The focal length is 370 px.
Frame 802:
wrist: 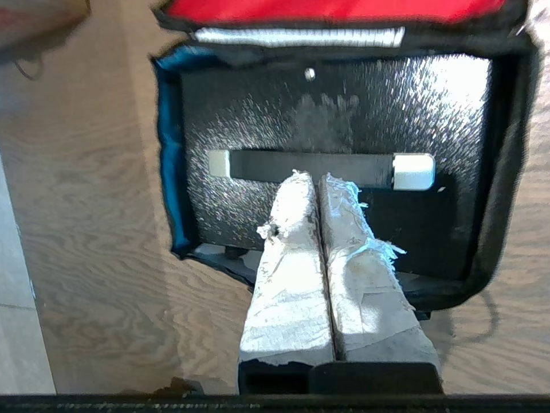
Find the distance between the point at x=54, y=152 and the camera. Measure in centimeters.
65.5
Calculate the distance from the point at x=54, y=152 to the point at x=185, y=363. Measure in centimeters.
43.0
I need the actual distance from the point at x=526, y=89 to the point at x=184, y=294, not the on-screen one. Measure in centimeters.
51.8
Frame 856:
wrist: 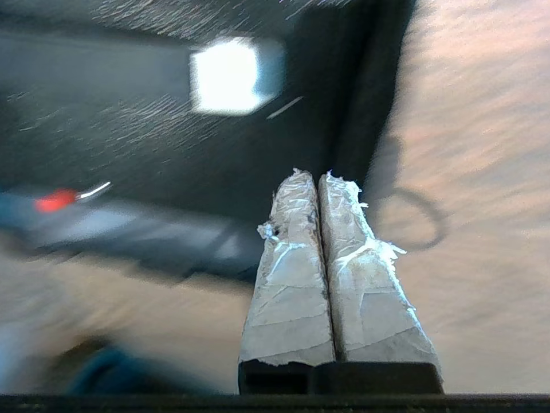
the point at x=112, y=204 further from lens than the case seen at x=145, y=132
yep
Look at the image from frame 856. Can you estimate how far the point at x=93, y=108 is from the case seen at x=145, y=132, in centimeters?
5.3
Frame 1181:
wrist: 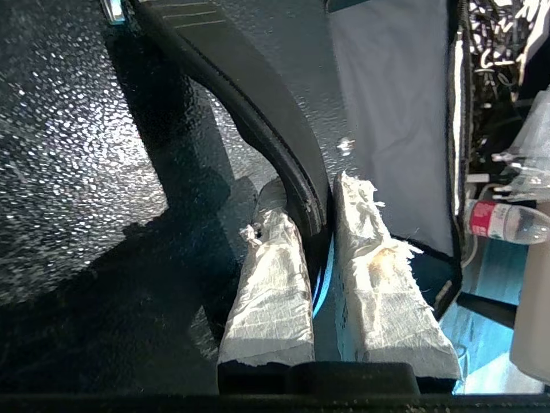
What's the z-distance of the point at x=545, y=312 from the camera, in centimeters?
74.7
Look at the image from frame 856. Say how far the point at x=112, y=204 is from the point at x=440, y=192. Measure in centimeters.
34.0
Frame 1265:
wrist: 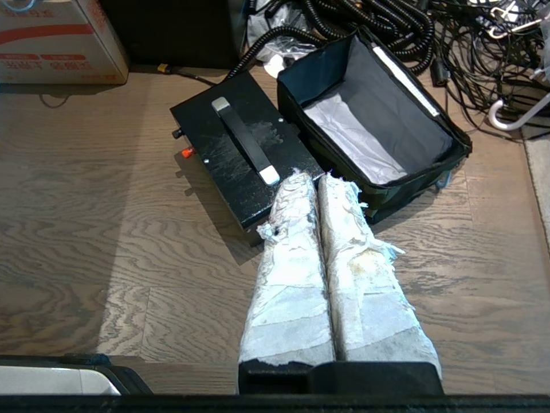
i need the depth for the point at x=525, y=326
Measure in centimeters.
65.3
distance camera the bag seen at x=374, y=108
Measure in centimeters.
78.8
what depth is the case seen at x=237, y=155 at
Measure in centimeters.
62.8
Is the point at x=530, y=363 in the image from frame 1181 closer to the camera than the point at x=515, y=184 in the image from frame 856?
nope
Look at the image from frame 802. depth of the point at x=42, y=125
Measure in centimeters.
65.6
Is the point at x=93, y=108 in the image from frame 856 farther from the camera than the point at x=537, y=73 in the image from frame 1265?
nope
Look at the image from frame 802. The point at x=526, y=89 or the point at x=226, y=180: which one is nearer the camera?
point at x=526, y=89
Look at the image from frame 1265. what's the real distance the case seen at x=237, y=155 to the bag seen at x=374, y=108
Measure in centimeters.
34.3
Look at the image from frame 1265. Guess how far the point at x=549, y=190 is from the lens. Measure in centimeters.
73.4
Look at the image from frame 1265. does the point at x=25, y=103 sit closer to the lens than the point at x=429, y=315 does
nope
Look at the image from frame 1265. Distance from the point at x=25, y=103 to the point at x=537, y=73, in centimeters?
115.8
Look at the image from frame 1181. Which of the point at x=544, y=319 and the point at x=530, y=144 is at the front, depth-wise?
point at x=530, y=144
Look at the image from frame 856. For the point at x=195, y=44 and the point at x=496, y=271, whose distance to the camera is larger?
point at x=496, y=271
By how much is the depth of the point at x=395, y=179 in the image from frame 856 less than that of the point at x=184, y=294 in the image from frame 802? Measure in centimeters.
26.3
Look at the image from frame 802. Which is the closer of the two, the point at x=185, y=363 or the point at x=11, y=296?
point at x=185, y=363
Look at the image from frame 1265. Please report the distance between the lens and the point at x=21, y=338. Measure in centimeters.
67.8
